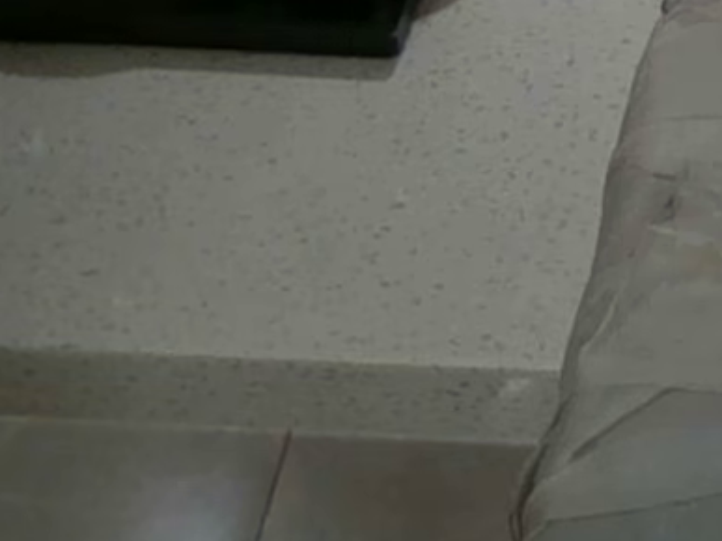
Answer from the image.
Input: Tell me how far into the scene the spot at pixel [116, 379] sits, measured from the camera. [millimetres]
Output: about 385 mm
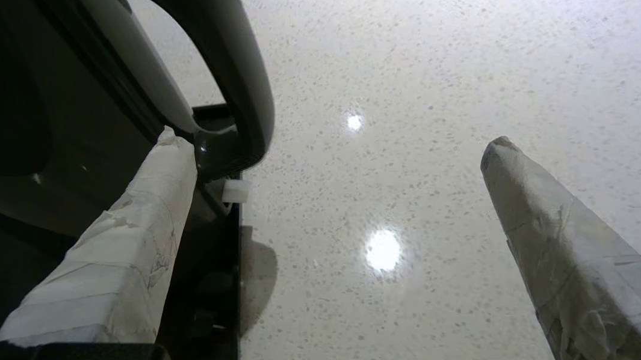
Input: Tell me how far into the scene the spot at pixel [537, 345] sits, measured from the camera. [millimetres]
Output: about 254 mm
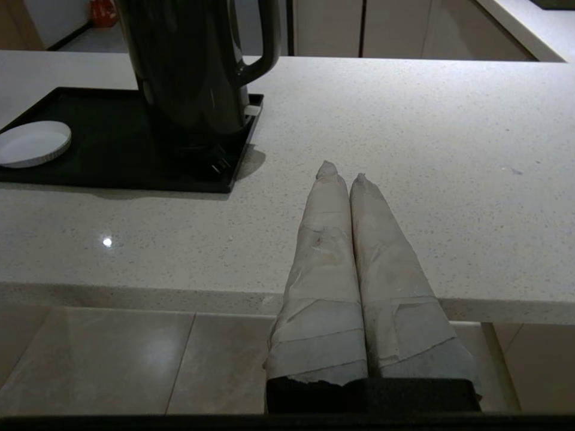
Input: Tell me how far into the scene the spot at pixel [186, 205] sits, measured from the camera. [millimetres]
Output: about 433 mm
